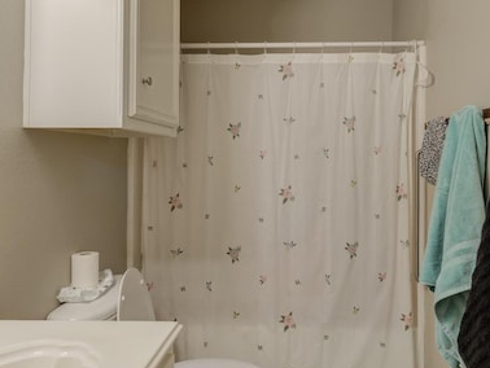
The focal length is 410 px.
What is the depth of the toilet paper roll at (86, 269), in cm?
152.1
